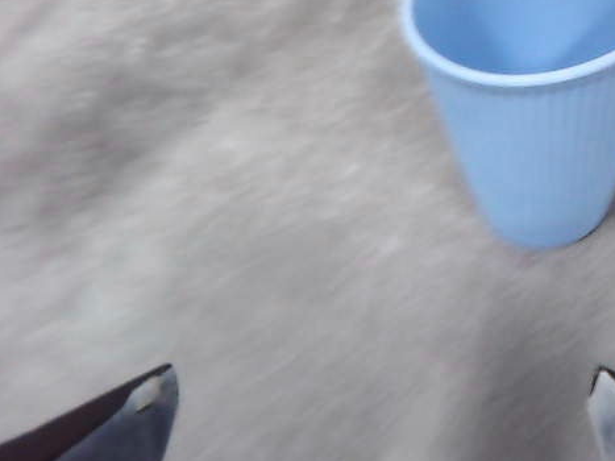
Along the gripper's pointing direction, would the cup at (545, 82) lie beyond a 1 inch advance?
yes
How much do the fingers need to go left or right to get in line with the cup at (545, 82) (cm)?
4.3 right
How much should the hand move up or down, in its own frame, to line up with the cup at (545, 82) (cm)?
6.0 up
